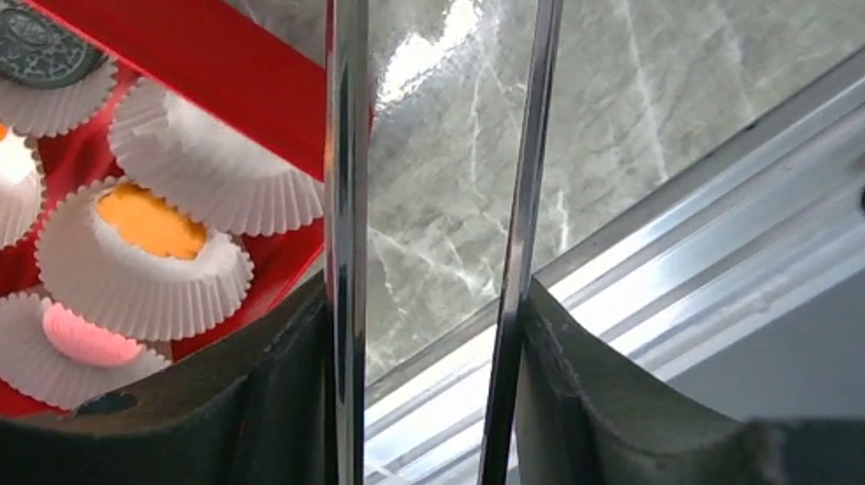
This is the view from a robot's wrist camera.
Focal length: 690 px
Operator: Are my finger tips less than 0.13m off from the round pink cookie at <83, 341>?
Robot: no
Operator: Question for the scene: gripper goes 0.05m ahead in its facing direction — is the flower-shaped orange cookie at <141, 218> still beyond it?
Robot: yes
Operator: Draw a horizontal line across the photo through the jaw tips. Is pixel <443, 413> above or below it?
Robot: below
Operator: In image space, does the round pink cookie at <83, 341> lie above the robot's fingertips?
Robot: no
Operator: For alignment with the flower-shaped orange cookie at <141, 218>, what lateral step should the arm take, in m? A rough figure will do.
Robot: left: 0.12m
